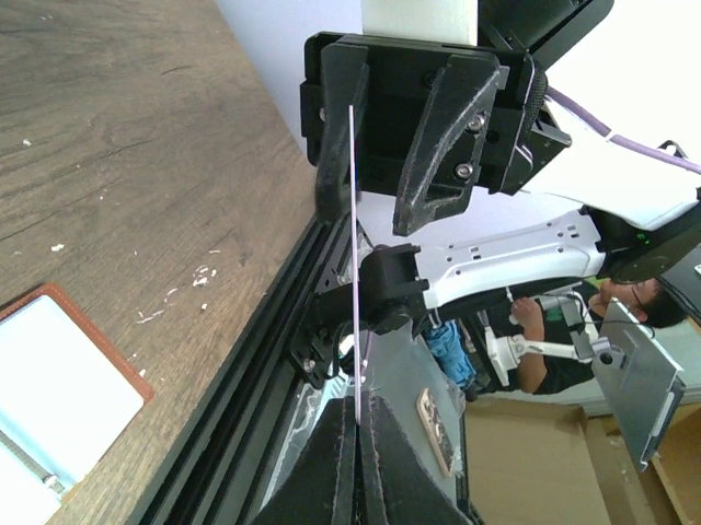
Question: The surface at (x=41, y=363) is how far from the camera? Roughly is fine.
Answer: 0.25 m.

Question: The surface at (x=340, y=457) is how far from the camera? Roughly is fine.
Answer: 0.07 m.

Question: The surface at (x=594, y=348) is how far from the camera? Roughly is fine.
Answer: 0.88 m.

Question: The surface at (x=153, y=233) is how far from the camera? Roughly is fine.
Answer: 0.37 m.

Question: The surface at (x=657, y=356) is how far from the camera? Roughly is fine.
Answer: 0.73 m.

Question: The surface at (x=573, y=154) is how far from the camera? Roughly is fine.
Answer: 0.31 m.

